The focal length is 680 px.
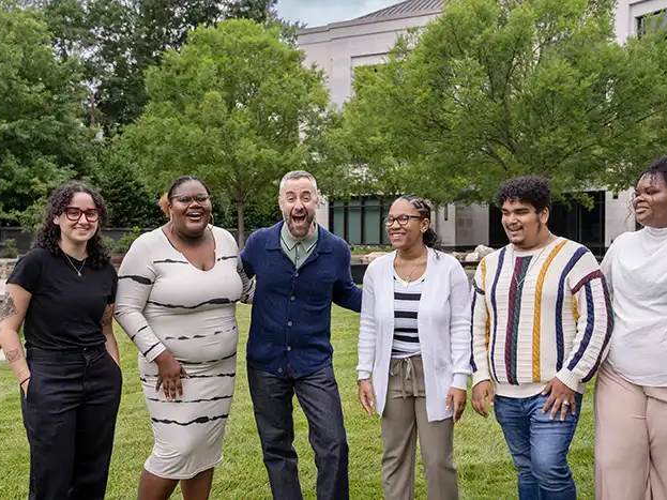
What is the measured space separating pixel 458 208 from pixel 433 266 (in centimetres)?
2888

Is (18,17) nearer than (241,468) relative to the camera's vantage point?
No

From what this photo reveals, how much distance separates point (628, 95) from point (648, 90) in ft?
1.38

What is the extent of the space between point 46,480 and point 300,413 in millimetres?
3559

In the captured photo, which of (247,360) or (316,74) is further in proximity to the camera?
(316,74)

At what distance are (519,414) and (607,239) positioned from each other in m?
26.4

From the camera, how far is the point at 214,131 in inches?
917

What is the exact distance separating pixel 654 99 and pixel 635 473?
1253 cm

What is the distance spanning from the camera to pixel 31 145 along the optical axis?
29.0 meters

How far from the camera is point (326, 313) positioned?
12.9ft

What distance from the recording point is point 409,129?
15.3 meters

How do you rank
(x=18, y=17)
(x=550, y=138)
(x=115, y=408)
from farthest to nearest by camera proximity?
1. (x=18, y=17)
2. (x=550, y=138)
3. (x=115, y=408)

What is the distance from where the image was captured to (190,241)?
3.74 m

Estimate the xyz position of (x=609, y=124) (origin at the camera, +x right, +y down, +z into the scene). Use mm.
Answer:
(5802, -2633, 14405)

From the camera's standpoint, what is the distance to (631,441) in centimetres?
328

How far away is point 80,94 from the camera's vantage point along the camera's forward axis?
31.8 meters

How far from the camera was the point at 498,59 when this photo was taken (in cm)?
1465

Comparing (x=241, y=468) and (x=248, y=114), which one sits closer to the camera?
(x=241, y=468)

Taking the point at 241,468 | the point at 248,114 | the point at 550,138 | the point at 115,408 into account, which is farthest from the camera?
the point at 248,114

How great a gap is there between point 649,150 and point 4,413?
12992 mm

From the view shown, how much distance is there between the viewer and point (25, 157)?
29.5 metres

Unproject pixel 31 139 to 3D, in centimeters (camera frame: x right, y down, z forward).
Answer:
(-1302, -476, 2894)

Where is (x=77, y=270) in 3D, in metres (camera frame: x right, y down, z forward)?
(-1.33, 0.11, 3.50)
